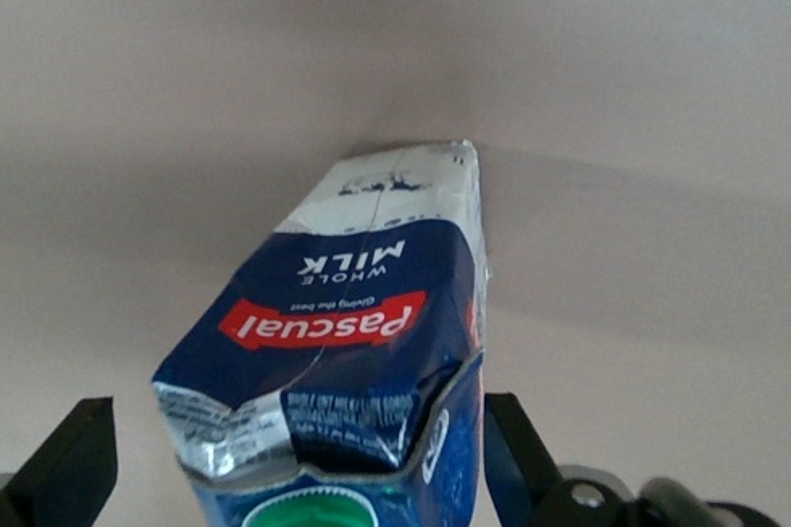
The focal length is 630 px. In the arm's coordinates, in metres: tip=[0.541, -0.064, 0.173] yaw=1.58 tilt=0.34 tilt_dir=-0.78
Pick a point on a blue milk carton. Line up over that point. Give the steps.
Blue milk carton: at (322, 392)
Where the gripper would land: (299, 404)
Error right in the image: about 0.012 m
Error up in the image: about 0.024 m
Image right, in the arm's axes = (cos(yaw), sin(yaw)) = (cos(1.58), sin(1.58)) = (-0.009, 1.000)
Image up, in the arm's axes = (-sin(yaw), cos(yaw)) = (-1.000, -0.009)
Move = error right * image right + error up * image up = 0.012 * (-0.009, 1.000) + 0.024 * (-1.000, -0.009) = (-0.024, 0.012) m
New position = tip + move = (0.541, -0.064) + (-0.024, 0.012) = (0.517, -0.052) m
Distance to move = sqrt((-0.024)^2 + 0.012^2) = 0.027 m
Lined up before moving (within 0.02 m)? 0.027 >= 0.02, so no
